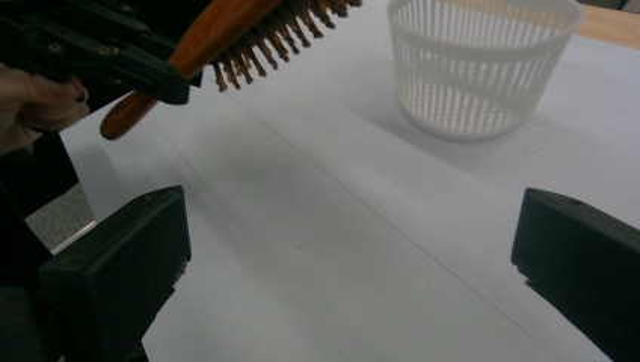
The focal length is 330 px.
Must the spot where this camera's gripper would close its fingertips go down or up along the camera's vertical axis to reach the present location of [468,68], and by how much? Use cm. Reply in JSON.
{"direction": "up", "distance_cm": 8.7}

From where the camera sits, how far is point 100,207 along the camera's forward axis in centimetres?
34.3

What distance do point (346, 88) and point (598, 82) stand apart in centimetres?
24.0

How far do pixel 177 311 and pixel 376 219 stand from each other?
6.81 inches

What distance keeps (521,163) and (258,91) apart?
11.68 inches

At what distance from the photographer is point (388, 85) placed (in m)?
0.364

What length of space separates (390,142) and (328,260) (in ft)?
0.424

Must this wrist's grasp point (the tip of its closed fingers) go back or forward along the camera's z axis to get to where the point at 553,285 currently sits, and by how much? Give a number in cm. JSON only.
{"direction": "back", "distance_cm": 3.4}

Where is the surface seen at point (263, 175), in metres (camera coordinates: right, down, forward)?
(-0.055, -0.005, 0.322)

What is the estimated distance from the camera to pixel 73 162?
1.314 ft

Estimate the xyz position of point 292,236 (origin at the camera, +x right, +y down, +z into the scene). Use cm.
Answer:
(-2.3, 4.6, 27.4)

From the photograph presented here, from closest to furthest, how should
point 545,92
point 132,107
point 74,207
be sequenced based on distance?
1. point 132,107
2. point 545,92
3. point 74,207

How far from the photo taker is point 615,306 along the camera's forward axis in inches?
2.55

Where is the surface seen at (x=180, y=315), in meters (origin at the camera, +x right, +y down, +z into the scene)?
(-0.107, 0.105, 0.252)

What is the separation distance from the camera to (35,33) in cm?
18.0

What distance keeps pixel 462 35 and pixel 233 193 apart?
10.71 inches

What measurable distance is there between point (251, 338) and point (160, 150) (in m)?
0.250

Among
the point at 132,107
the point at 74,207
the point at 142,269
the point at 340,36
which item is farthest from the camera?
the point at 74,207

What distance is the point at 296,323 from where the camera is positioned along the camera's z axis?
230 millimetres

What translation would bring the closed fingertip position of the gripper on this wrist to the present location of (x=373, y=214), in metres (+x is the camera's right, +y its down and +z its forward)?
(0.035, 0.022, 0.157)

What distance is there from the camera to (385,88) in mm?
361

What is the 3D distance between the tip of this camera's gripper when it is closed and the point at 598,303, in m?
0.069

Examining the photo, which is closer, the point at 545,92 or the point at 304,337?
the point at 304,337

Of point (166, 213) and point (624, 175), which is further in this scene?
point (624, 175)

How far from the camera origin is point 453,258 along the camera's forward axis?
233 mm

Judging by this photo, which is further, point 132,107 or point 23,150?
point 23,150

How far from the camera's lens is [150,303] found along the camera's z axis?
6.9 cm
